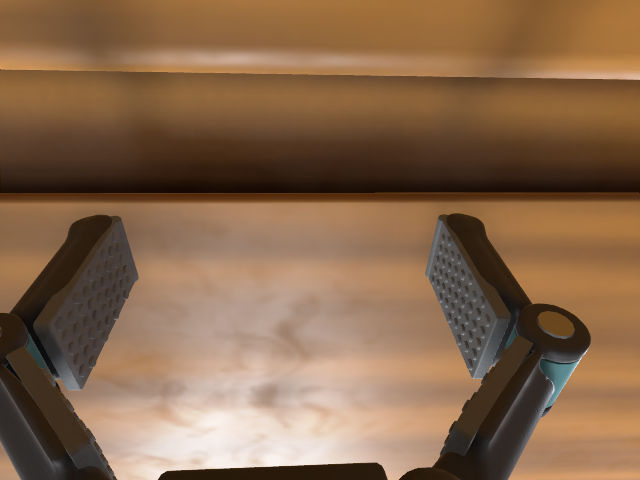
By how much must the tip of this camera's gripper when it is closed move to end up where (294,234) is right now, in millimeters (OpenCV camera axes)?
(2, -4, 19)

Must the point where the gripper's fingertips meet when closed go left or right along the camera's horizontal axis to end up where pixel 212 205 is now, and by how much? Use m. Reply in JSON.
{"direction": "left", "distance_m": 0.026}

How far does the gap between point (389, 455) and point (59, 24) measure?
262 millimetres

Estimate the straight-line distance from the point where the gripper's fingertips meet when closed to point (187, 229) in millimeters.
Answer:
40

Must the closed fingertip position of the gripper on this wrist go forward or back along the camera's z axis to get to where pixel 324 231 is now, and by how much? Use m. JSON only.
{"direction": "forward", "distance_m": 0.019}

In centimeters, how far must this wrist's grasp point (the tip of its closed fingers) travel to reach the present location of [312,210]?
2.0

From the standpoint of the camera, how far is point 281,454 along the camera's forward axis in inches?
9.76

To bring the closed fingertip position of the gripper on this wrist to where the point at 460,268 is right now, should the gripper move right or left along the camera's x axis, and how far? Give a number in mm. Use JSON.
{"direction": "right", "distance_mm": 50}

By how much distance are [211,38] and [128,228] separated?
0.244ft

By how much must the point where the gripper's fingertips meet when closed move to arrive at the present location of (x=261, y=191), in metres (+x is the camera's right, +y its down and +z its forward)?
(-0.011, -0.020, 0.027)

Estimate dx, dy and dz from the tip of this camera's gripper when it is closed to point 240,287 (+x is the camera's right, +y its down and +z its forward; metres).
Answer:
(-0.021, 0.018, 0.033)

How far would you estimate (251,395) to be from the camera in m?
0.212

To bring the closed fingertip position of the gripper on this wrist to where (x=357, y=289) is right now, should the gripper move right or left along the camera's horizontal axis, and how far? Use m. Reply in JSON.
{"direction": "right", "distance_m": 0.027}

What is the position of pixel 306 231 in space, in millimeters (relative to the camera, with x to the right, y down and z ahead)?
(-5, -3, 155)

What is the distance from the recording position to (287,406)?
0.220 m

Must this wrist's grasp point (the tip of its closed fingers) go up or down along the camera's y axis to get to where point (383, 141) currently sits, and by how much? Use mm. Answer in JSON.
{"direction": "up", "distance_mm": 38}

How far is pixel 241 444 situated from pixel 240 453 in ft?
0.033

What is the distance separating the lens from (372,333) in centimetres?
19.0

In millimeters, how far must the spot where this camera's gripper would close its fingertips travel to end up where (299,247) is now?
23

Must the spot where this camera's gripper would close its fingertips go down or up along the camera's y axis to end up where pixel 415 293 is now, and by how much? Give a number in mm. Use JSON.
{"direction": "down", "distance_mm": 21}
